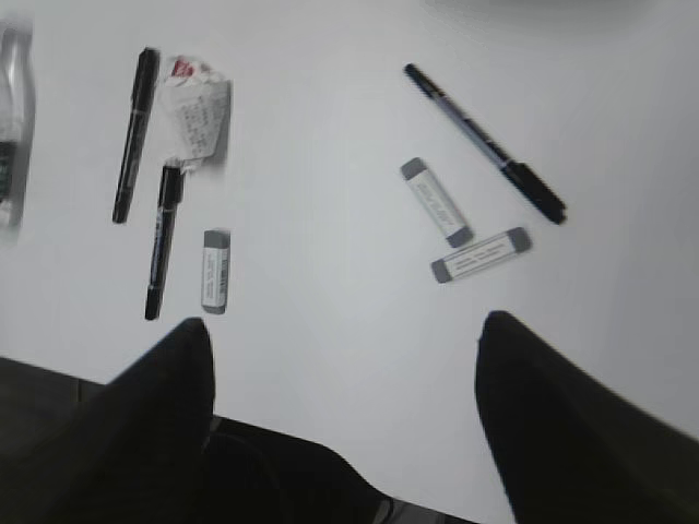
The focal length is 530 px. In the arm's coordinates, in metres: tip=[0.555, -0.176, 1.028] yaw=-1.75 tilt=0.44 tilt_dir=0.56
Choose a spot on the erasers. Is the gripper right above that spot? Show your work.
Erasers: at (438, 201)
Where the gripper would land: (450, 243)
Gap right in the picture: about -0.009 m
Gap up in the picture: about 0.028 m
Picture right, in the arm's axes = (cos(yaw), sin(yaw)) = (cos(-1.75), sin(-1.75)) = (-0.178, -0.984)
Picture up, in the arm's axes = (-sin(yaw), cos(yaw)) = (0.984, -0.178)
Move = gap right * picture right + gap up * picture up = -0.009 * (-0.178, -0.984) + 0.028 * (0.984, -0.178) = (0.029, 0.004) m
Goal = tip + move = (0.555, -0.176) + (0.029, 0.004) = (0.584, -0.172) m
Distance to move = sqrt(0.029^2 + 0.004^2) = 0.029 m
Lined up (within 0.02 m)? 0.029 >= 0.02, so no
